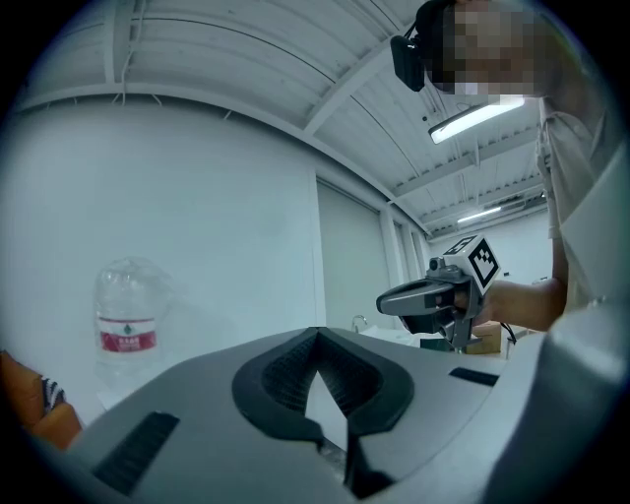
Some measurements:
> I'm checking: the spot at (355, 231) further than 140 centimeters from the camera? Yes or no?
yes
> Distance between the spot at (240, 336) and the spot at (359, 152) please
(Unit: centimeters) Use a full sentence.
distance from the spot at (240, 336) to the spot at (359, 152) is roughly 217.2 centimeters
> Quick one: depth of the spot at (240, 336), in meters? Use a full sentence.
The spot at (240, 336) is at a depth of 0.722 meters.
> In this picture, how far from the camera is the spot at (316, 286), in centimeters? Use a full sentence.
In this image, the depth of the spot at (316, 286) is roughly 110.3 centimeters.
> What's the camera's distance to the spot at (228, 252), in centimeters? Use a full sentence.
The spot at (228, 252) sits 79.5 centimeters from the camera.
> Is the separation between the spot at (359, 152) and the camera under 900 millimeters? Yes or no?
no
